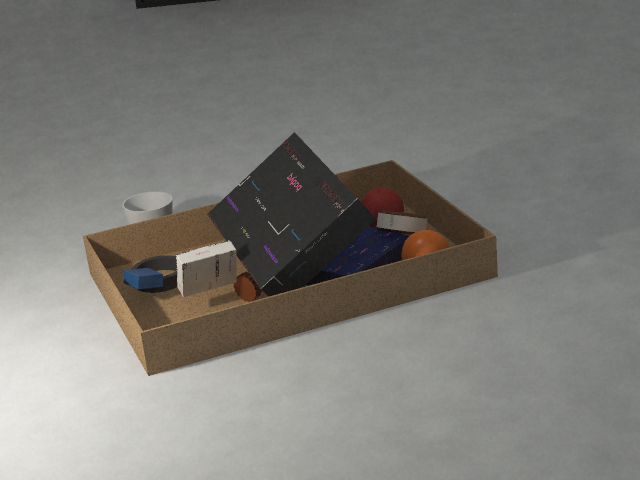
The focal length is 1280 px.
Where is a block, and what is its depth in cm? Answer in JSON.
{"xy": [143, 278], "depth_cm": 210.5}
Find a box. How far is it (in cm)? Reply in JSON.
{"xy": [206, 268], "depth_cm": 205.6}
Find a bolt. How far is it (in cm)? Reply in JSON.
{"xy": [246, 287], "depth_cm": 210.1}
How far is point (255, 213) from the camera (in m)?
2.13
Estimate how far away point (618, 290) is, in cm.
203.4
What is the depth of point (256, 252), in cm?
206.8
